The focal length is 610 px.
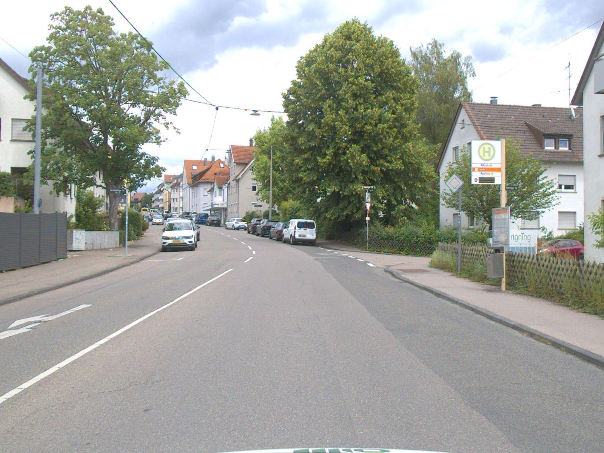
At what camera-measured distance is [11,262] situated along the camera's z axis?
20.4 metres

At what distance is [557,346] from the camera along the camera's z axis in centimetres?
790

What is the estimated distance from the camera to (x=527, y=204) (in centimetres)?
3920

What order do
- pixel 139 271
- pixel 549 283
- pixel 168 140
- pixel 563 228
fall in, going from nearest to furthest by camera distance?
pixel 549 283, pixel 139 271, pixel 168 140, pixel 563 228

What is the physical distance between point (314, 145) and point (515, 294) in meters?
30.5

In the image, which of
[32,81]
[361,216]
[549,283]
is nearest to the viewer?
[549,283]

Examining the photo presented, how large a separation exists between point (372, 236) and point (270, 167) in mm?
38583

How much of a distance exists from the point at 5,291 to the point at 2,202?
1889 cm

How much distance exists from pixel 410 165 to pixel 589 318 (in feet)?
118

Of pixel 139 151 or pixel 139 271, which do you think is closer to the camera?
pixel 139 271

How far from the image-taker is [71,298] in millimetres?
14266

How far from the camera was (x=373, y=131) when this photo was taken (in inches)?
1686

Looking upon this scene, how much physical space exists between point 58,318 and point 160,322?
2.31m

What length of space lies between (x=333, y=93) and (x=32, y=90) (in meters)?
20.3

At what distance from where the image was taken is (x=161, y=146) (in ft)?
125

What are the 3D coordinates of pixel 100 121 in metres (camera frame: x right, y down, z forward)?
(-10.88, -5.42, 33.07)

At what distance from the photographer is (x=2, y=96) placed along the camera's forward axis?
3597 centimetres

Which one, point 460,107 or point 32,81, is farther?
point 460,107

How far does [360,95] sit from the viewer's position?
143ft

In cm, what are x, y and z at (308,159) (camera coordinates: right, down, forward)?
(44, -462, 4401)

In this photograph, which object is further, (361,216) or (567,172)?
(567,172)

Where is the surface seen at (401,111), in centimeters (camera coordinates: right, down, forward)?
(696, -768, 4250)

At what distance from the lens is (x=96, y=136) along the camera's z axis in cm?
3418
